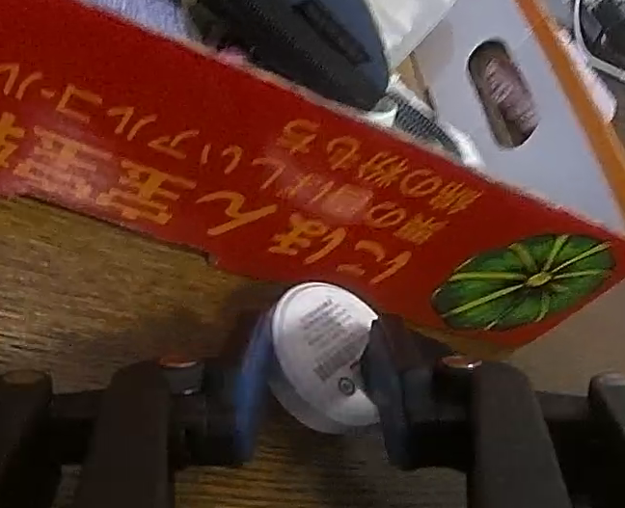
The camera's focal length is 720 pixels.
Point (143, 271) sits 19.1 cm from the camera.
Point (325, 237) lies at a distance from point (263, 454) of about 6.0 cm.
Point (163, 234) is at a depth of 19.0 cm.
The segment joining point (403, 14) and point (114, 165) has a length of 17.0 cm.
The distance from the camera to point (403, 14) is 28.9 cm.
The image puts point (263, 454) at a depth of 18.1 cm.
